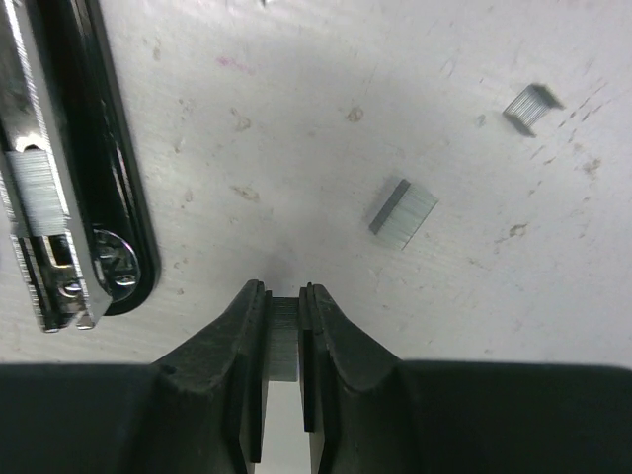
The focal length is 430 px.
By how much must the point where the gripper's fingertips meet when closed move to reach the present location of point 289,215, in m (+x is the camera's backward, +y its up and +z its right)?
(-0.003, 0.026, 0.002)

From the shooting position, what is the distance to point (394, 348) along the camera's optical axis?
0.590ft

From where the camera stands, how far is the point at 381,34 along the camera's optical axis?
13.3 cm

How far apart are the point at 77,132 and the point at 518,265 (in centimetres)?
16.2

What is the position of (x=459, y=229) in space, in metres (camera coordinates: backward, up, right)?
(-0.163, 0.003, 0.053)

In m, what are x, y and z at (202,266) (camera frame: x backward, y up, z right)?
(-0.155, -0.011, -0.041)

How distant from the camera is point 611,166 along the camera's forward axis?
16.1cm

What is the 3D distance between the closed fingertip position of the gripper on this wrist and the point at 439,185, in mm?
66

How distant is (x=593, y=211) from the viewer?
16.7 centimetres

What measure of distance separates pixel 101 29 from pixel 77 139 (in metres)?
0.033

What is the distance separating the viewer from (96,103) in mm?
120

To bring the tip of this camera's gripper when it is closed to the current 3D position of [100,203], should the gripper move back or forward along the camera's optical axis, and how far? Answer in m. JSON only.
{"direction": "back", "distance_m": 0.018}

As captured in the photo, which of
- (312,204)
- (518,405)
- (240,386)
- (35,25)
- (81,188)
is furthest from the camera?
(312,204)

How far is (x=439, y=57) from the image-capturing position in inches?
5.44

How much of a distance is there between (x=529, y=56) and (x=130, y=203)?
13.8 centimetres

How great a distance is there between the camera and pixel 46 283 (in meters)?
0.115

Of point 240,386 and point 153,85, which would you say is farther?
point 153,85

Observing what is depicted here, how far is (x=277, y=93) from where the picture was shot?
13.6 cm

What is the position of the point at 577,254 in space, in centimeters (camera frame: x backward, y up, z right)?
(-17.4, -0.7, 10.3)

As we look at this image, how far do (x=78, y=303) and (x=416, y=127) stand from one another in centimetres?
11.9

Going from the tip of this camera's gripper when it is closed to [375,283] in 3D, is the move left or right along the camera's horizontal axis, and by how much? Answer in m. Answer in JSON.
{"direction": "right", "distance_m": 0.034}

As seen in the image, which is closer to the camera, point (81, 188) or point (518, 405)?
point (518, 405)

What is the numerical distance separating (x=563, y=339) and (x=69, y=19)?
0.216 meters

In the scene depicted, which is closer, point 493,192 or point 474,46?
point 474,46

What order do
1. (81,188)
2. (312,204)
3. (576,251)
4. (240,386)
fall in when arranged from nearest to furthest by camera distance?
(240,386) < (81,188) < (312,204) < (576,251)

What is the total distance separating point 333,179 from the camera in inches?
5.86

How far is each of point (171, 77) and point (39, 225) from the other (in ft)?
0.191
